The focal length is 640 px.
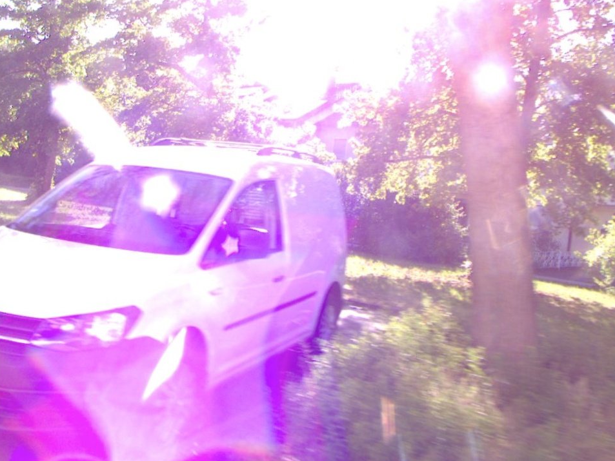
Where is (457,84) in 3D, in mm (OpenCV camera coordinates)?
(1007, -959, 4449)

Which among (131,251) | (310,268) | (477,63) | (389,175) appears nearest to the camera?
(131,251)

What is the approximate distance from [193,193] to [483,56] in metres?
3.28

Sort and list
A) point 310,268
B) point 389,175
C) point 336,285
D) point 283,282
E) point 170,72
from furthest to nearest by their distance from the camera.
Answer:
1. point 170,72
2. point 389,175
3. point 336,285
4. point 310,268
5. point 283,282

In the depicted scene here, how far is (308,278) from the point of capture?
17.5 ft

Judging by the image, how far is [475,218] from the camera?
4552 mm

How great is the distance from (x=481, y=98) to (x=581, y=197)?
9069 mm

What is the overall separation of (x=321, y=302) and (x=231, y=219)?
189 cm

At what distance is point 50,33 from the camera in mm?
22444

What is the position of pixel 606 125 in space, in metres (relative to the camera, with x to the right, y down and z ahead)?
(5.61, -1.94, 12.76)

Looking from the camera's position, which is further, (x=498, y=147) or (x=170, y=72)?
(x=170, y=72)

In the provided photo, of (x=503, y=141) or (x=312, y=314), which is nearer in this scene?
(x=503, y=141)

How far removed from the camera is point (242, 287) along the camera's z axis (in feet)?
13.9

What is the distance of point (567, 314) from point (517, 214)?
806cm

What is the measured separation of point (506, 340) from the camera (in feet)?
14.8

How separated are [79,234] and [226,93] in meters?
17.8

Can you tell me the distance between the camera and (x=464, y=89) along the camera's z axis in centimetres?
443

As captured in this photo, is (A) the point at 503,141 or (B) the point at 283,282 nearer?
(A) the point at 503,141

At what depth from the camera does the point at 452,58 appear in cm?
443

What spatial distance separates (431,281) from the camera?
1476 centimetres

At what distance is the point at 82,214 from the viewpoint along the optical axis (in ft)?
13.3

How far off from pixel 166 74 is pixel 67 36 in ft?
14.3

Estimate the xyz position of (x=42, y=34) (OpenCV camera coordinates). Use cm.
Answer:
(-1003, -713, 2282)
